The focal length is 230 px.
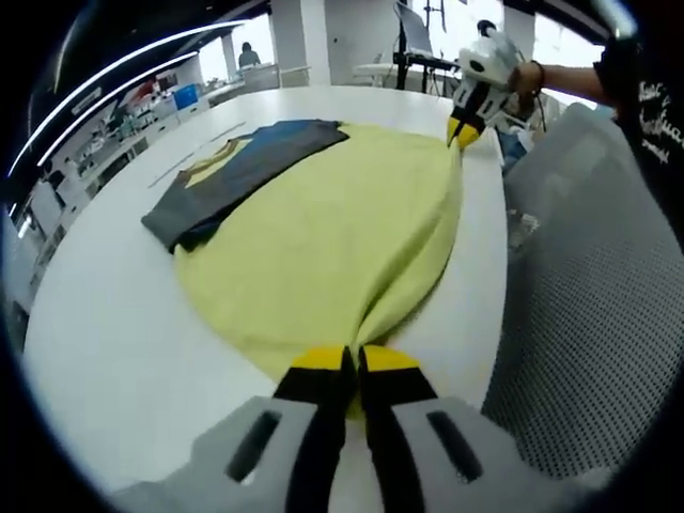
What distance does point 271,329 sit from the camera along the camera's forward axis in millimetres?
128

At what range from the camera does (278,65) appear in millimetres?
1830

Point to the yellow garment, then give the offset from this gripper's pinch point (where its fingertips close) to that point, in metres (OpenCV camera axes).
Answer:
(331,239), offset (-0.013, -0.060, 0.054)

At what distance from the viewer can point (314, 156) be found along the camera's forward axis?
278mm

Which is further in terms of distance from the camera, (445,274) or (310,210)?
(310,210)

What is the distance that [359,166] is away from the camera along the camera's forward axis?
255 mm

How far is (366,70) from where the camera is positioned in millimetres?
1726

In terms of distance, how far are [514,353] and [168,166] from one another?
0.636 meters

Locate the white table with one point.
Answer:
[96, 341]

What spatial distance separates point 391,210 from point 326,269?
82 millimetres

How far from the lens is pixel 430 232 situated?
17.3cm

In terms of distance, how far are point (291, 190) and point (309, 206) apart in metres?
0.039

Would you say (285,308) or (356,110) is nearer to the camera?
(285,308)

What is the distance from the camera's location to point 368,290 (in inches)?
5.54

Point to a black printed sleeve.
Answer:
(641, 96)

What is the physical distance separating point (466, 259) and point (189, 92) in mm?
2865

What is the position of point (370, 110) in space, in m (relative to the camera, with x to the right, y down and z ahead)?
(0.041, -0.313, 0.429)

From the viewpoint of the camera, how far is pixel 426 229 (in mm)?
173

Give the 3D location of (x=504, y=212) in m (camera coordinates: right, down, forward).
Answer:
(0.163, -0.042, 0.198)

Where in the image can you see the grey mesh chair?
(600, 290)

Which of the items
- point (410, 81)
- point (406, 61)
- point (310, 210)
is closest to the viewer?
point (310, 210)
